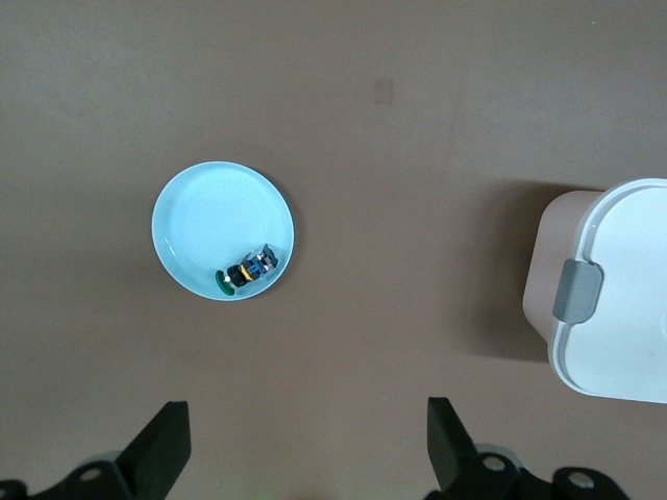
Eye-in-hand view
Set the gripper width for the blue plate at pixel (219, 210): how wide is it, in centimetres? Maybe 18 centimetres.
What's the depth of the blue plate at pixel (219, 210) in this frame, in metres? Roughly 0.54 metres.
